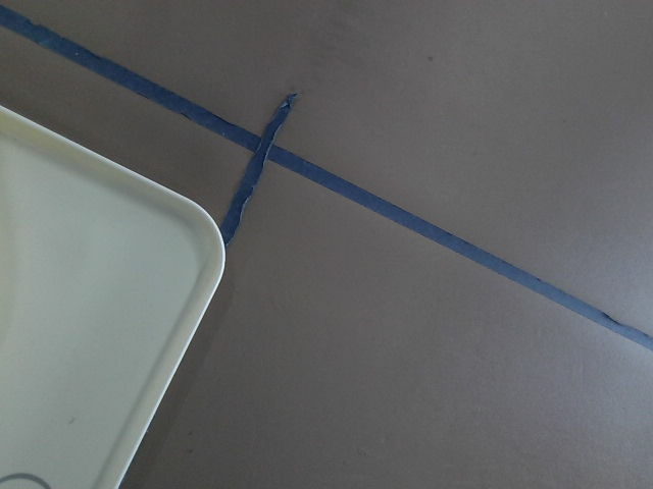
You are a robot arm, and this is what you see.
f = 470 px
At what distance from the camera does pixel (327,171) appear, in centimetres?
29.4 centimetres
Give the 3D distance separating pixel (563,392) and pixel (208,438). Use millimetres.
254 millimetres
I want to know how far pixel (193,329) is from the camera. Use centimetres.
25.5 centimetres
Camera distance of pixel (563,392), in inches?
13.7 inches
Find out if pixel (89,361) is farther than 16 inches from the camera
No
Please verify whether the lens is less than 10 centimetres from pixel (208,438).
No
